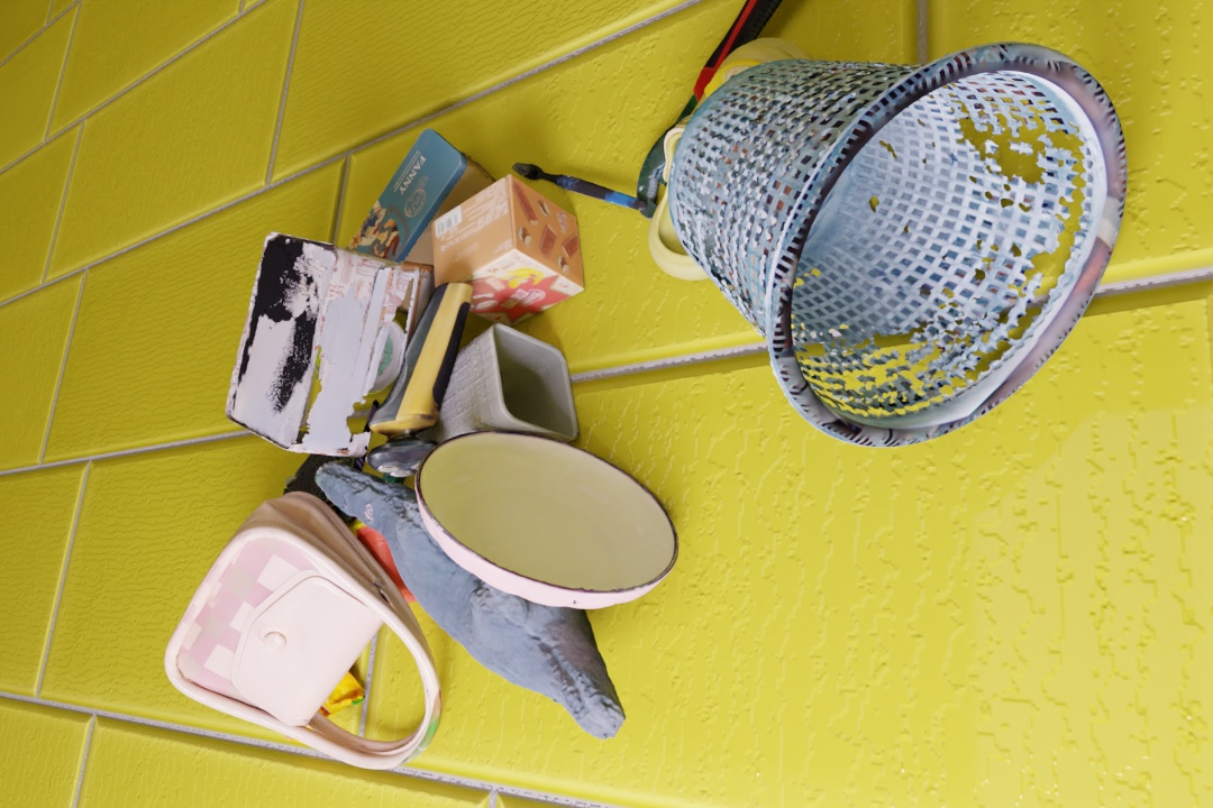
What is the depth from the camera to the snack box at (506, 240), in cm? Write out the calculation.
Edge pixels: (432, 248), (581, 248)
Physical span across the view ≈ 12.9 cm
Span in pixels = 581 − 432 = 149 px
Focal length ≈ 1030 px
Distance = focal length × physical span / span in pixels = 1030 × 12.9 / 149 = 89.2 cm
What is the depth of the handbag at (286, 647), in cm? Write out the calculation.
Edge pixels: (195, 593), (440, 717)
Physical span across the view ≈ 23.1 cm
Span in pixels = √((440 − 195)² + (717 − 593)²) = 275 px
Distance = focal length × physical span / span in pixels = 1030 × 23.1 / 275 = 86.5 cm
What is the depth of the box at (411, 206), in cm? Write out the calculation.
Edge pixels: (445, 139), (361, 254)
Physical span across the view ≈ 14.3 cm
Span in pixels = √((445 − 361)² + (254 − 139)²) = 142 px
Distance = focal length × physical span / span in pixels = 1030 × 14.3 / 142 = 103.7 cm
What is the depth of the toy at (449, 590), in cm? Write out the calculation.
Edge pixels: (318, 485), (619, 700)
Physical span across the view ≈ 27.9 cm
Span in pixels = √((619 − 318)² + (700 − 485)²) = 370 px
Distance = focal length × physical span / span in pixels = 1030 × 27.9 / 370 = 77.7 cm
